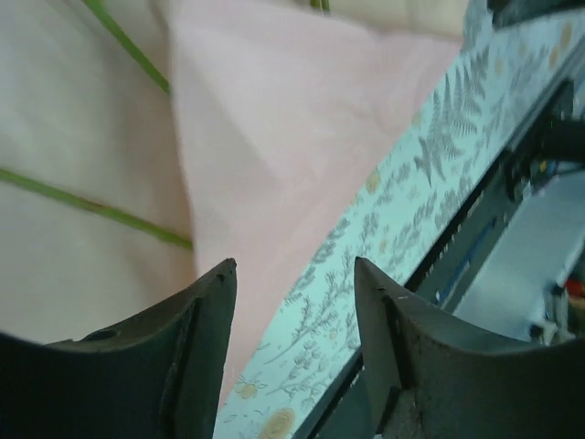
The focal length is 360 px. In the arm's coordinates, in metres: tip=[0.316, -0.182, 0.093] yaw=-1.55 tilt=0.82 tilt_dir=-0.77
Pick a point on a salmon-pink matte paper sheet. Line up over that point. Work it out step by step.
Salmon-pink matte paper sheet: pixel (293, 98)
Going straight down, the gripper lands at: (205, 215)
Gap right in the image ≈ 0.067 m
Gap up in the image ≈ 0.068 m
Image right, in the arm's axes = (cos(yaw), sin(yaw)) = (cos(-1.55), sin(-1.55)) = (0.021, -1.000)
Image up, in the arm's axes = (-sin(yaw), cos(yaw)) = (1.000, 0.021)
Move = gap right × image right + gap up × image up = 0.067 × (0.021, -1.000) + 0.068 × (1.000, 0.021) = (0.069, -0.066) m
Goal = tip + move = (0.316, -0.182) + (0.069, -0.066) = (0.385, -0.248) m
Length of the move = √(0.069² + (-0.066)²) = 0.095 m
Already lined up (within 0.02 m)? 0.095 ≥ 0.02, so no
